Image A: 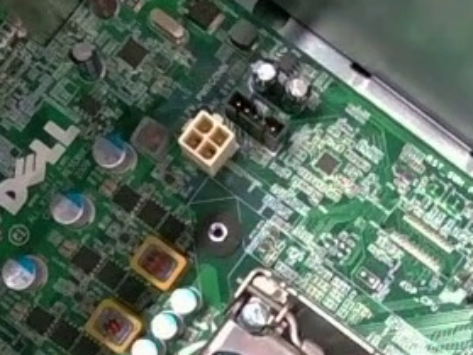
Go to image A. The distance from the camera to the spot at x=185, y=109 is 17.4 cm.
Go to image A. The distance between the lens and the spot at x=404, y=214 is 16.7 cm.
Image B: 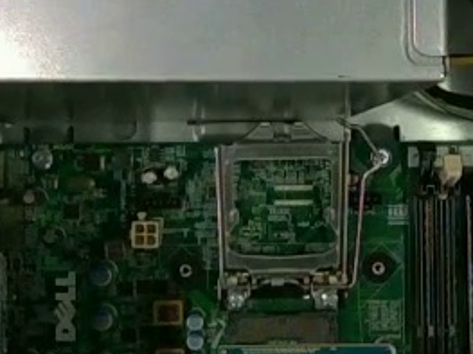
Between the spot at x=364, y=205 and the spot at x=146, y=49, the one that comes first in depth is the spot at x=146, y=49.
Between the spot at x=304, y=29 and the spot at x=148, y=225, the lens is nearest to the spot at x=304, y=29.
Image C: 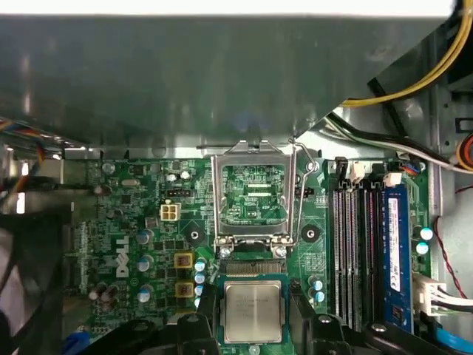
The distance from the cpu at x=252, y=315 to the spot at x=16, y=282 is 10.5 cm.
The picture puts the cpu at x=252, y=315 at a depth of 14.7 cm.
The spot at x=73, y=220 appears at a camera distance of 16.0 cm.
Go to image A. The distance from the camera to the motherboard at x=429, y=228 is 16.6 cm.
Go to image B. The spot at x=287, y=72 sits 13.8 cm from the camera.
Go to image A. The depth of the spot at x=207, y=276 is 16.5 cm.
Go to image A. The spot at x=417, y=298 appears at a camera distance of 16.3 cm.
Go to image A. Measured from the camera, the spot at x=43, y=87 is 17.7 cm away.
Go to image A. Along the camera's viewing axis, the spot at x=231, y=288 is 16.5 cm out.
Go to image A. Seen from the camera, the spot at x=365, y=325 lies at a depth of 16.2 cm.
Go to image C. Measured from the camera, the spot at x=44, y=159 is 15.6 cm away.
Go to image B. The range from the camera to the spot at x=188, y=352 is 28.0 cm.
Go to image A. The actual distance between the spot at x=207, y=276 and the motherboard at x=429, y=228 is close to 5.7 cm.
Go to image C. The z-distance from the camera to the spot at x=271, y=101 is 10.0 cm.
